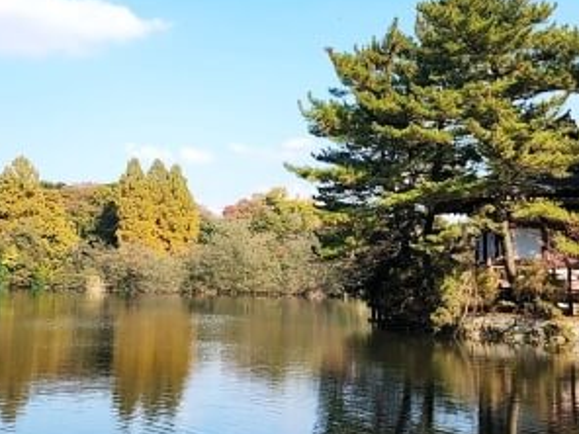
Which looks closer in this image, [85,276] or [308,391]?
[308,391]

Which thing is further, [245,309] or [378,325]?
[245,309]

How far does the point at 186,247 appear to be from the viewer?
210 feet

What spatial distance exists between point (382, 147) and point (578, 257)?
654 cm

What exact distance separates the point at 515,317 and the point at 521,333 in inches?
21.7

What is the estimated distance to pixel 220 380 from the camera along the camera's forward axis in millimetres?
18245

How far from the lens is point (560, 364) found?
69.0ft

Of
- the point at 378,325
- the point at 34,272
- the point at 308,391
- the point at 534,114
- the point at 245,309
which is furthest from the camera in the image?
the point at 34,272

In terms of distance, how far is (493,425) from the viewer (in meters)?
13.6

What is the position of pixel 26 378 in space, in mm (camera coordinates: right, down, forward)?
(-5278, 3243, 17038)

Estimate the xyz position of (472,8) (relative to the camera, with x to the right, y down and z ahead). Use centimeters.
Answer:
(525, -603, 2542)

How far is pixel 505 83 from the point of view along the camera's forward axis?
970 inches

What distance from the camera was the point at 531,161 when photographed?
23.8m

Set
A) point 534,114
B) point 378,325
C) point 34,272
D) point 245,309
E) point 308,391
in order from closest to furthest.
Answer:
point 308,391
point 534,114
point 378,325
point 245,309
point 34,272

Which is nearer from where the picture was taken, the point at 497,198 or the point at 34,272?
the point at 497,198

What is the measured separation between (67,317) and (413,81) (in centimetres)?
1573

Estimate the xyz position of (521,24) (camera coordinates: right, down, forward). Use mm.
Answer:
(6789, -5698, 26111)

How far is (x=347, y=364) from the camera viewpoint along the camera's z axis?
21.2 meters

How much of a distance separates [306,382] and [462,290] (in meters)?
9.91

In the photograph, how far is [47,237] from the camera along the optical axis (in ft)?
192

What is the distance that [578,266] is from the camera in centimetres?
2704

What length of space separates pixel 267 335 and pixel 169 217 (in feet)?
117

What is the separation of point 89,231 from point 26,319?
37.8 m
